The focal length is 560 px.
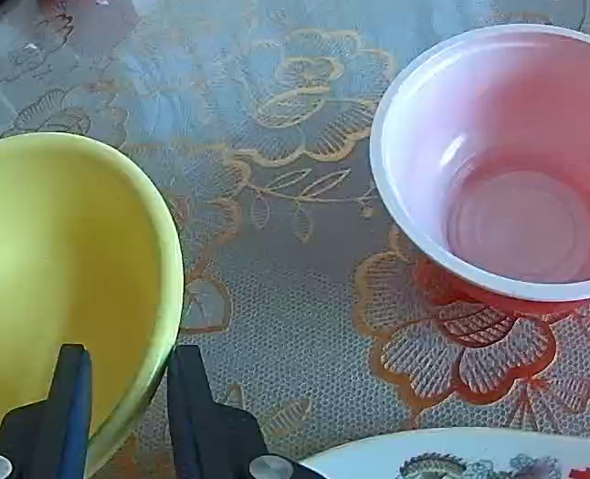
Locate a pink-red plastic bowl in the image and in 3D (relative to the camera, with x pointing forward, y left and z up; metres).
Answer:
[538,168], at (0.220, -0.105, 0.027)

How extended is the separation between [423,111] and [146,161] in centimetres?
15.8

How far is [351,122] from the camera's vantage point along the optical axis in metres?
0.269

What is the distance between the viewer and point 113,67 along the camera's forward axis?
35.8 centimetres

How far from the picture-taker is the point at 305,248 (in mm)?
235

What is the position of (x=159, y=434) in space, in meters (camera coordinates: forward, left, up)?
(0.200, 0.048, -0.075)

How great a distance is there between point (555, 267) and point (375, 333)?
0.075 m

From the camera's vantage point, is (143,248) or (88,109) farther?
(88,109)

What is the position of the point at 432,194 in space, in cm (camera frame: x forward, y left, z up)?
(20.9, -5.3, 1.6)

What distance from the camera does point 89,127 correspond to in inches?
12.79

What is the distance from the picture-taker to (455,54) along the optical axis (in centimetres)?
20.1

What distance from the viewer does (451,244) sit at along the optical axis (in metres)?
0.217

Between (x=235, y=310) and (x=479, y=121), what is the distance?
0.125 metres

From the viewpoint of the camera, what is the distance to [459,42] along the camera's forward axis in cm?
20.1

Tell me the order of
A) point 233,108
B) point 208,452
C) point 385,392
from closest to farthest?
point 208,452, point 385,392, point 233,108

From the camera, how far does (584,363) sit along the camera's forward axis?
0.176 metres

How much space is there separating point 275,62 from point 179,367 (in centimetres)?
23.8

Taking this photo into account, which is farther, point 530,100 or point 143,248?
point 530,100
